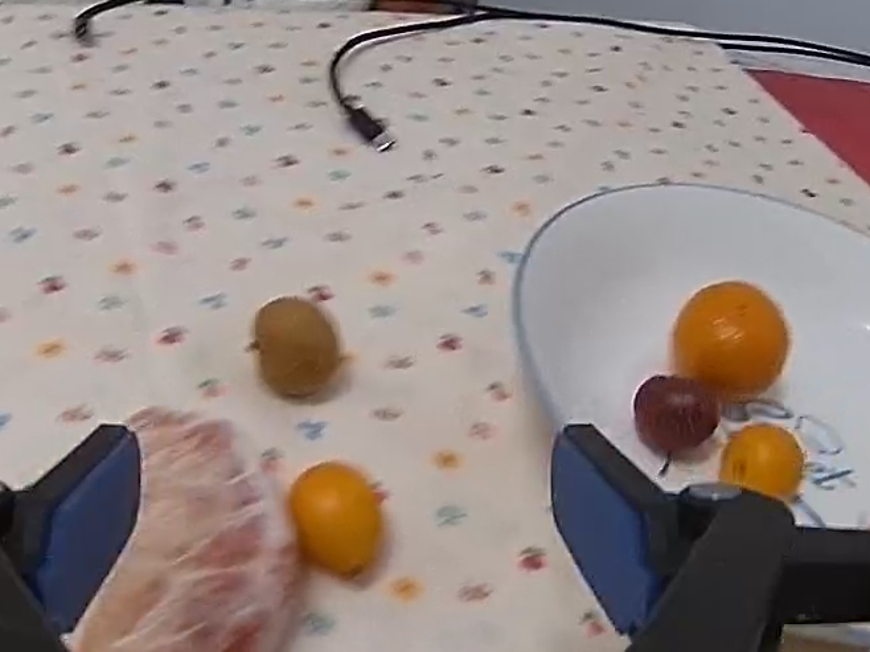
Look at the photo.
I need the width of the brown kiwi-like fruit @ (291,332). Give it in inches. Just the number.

0.9

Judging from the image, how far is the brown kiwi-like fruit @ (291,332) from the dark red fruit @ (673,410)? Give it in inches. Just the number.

4.4

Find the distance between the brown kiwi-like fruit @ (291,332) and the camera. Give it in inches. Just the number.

10.7

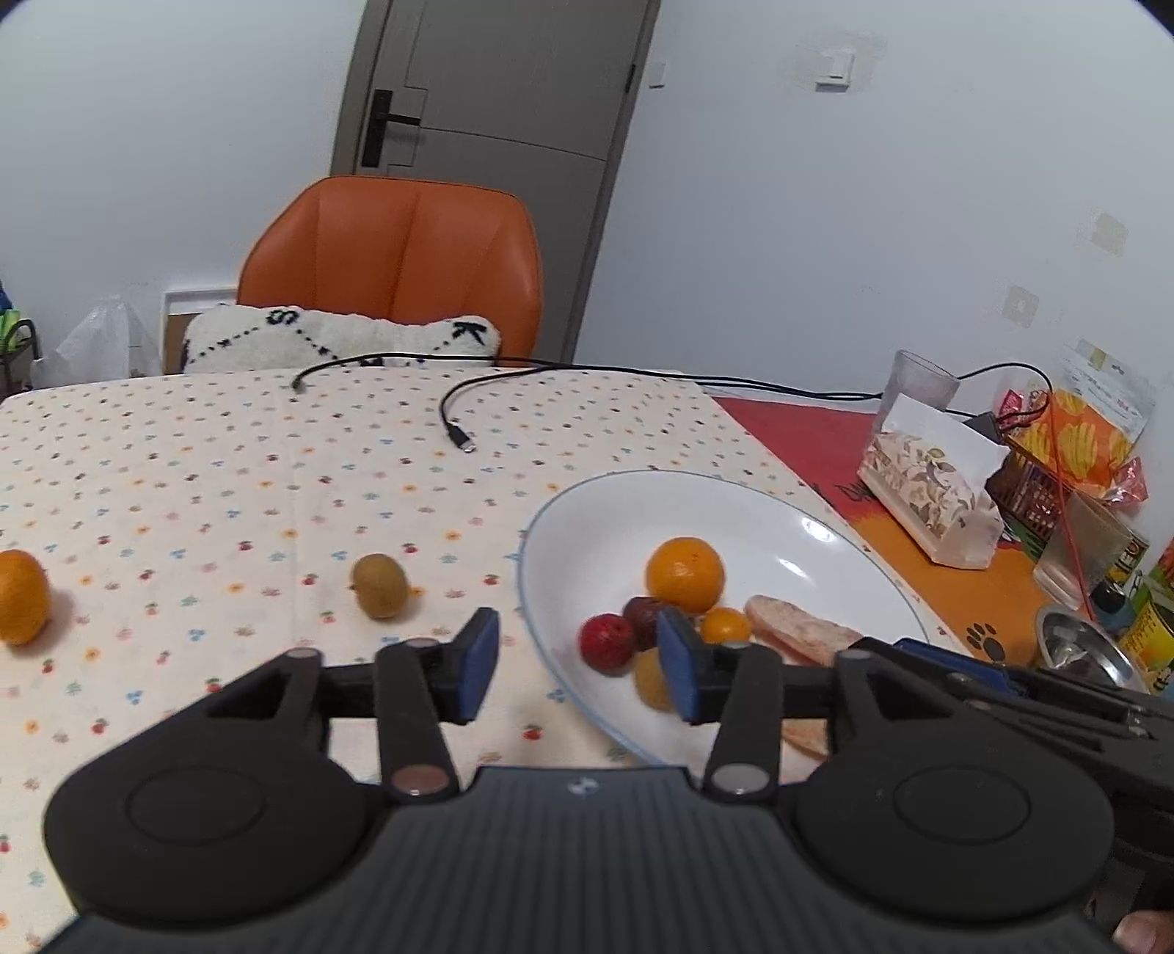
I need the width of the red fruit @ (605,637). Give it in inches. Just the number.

0.9

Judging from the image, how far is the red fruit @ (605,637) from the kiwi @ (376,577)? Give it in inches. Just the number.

3.8

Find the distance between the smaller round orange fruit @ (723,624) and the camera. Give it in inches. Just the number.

9.2

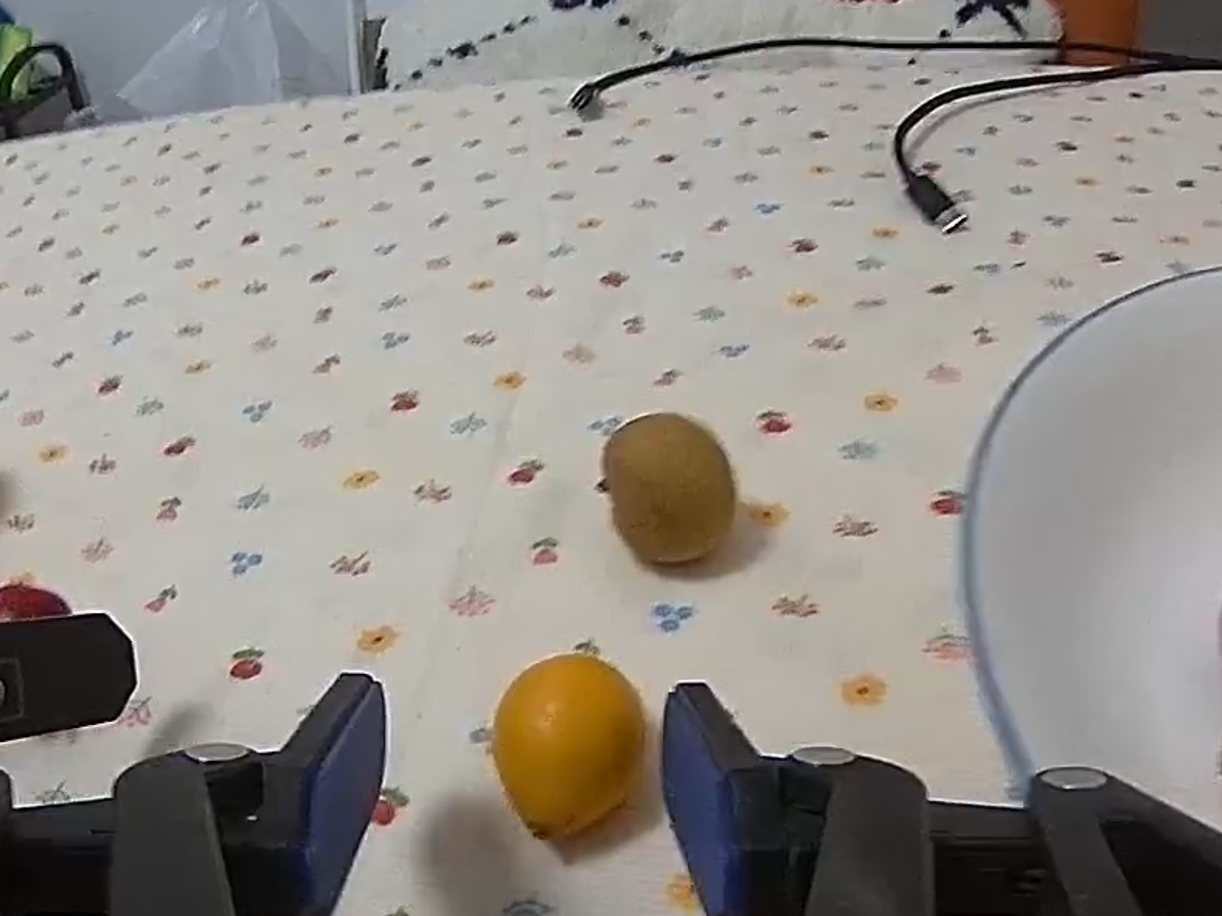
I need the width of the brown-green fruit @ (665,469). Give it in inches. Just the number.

0.9

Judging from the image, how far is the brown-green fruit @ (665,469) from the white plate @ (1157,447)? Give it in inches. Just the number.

3.7

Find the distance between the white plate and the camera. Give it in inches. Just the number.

7.6

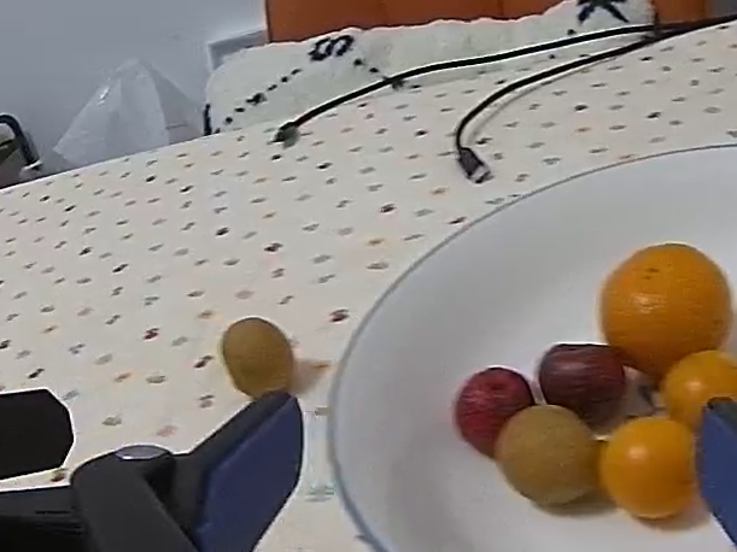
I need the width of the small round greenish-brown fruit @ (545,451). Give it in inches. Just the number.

0.9

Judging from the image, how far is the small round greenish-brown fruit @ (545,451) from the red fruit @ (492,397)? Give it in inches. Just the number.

1.2

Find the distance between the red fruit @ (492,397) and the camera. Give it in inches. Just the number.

9.5

